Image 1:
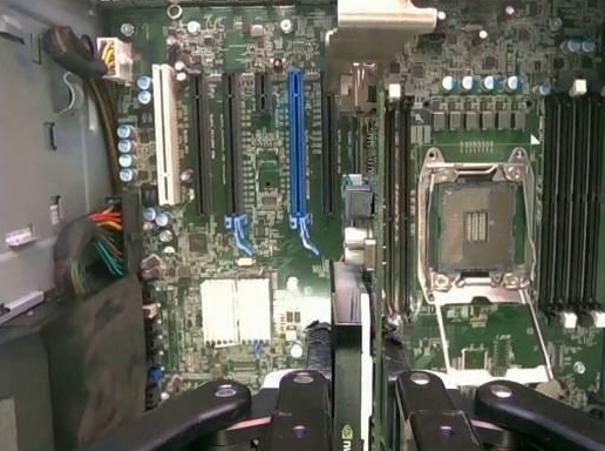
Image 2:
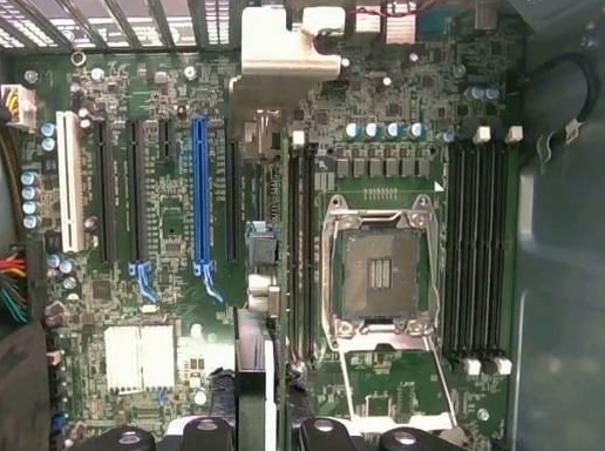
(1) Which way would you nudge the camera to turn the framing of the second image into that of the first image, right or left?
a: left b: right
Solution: a
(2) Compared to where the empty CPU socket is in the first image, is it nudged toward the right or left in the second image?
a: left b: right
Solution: a
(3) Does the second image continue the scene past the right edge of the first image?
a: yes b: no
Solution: a
